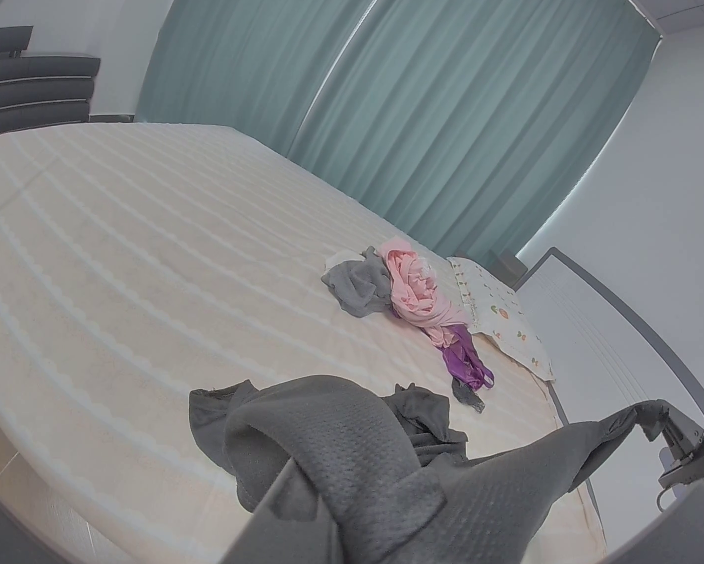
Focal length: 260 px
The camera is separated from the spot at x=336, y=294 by 0.57 m.
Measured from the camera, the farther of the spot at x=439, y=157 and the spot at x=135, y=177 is the spot at x=439, y=157.
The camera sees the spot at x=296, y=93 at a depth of 1.42 m.
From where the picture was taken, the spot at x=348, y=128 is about 1.48 m away.
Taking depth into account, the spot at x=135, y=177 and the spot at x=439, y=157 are 1.54 m apart.
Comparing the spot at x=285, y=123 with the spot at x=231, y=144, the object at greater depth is the spot at x=285, y=123.
